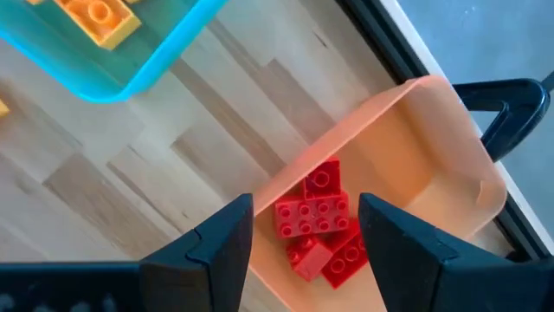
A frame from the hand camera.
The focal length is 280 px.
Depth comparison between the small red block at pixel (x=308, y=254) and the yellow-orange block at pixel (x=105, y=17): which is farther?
small red block

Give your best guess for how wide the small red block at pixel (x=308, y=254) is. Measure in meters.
0.033

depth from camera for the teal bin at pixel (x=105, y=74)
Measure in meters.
0.213

